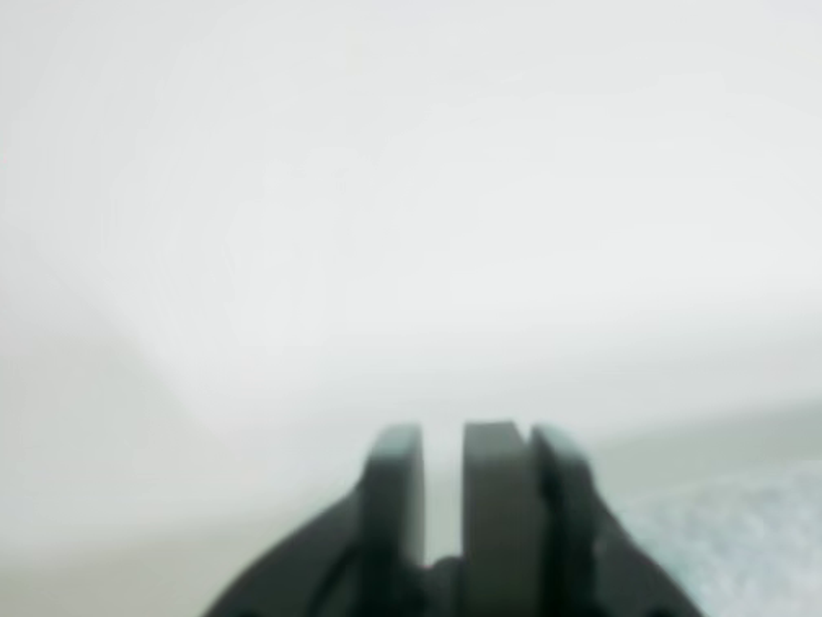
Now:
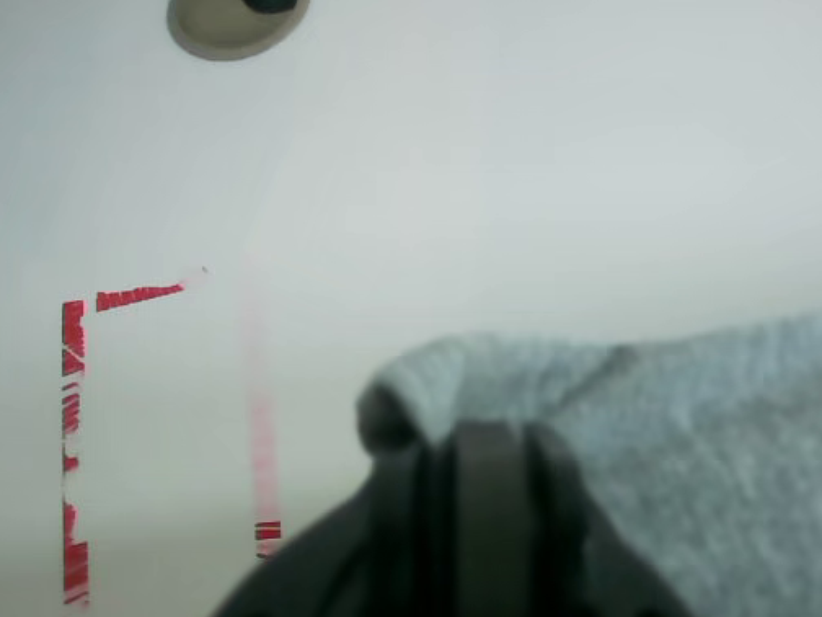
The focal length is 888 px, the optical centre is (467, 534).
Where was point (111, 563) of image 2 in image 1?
out of view
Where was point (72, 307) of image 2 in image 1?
out of view
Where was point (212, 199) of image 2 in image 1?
out of view
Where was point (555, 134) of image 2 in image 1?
out of view
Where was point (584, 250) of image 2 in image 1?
out of view
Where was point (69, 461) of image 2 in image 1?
out of view
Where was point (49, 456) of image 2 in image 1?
out of view
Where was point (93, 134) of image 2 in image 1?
out of view
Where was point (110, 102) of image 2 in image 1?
out of view
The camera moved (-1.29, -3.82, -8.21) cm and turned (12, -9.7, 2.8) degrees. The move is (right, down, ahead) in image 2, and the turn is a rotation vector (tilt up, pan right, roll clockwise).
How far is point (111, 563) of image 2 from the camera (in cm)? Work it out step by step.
Same point in image 1: out of view, so can't triangulate
Depth by eye: about 33.3 cm
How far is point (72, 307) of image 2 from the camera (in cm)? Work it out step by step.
Same point in image 1: out of view, so can't triangulate
Depth by eye: about 38.0 cm
